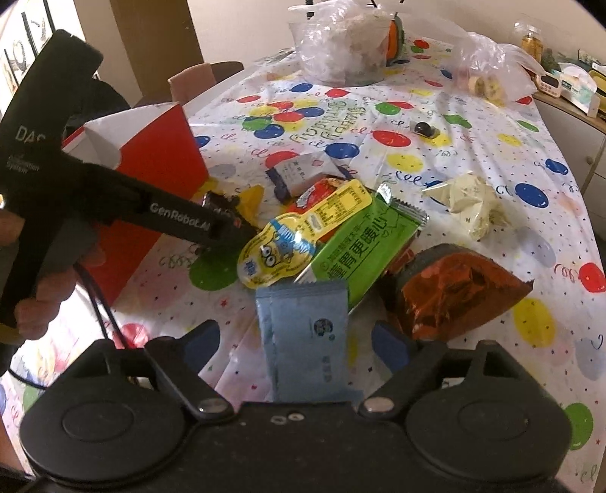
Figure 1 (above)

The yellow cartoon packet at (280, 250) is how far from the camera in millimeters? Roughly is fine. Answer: 205 mm.
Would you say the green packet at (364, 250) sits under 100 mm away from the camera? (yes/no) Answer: No.
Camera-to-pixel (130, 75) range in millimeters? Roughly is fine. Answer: 1447 mm.
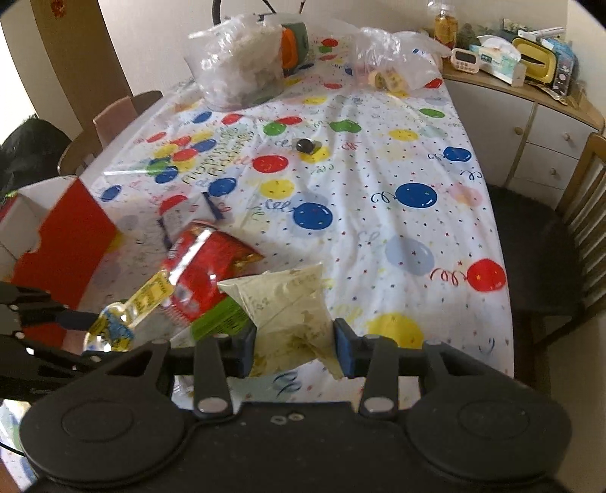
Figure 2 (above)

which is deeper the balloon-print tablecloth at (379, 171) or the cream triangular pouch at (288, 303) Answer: The balloon-print tablecloth.
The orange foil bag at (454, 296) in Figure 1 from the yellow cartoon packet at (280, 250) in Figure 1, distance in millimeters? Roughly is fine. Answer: 123 mm.
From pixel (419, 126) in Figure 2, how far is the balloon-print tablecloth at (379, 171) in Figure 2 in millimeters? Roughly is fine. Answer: 144 mm.
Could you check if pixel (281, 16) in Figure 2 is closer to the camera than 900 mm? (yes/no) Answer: Yes.
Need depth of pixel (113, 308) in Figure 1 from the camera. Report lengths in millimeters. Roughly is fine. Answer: 219 mm.
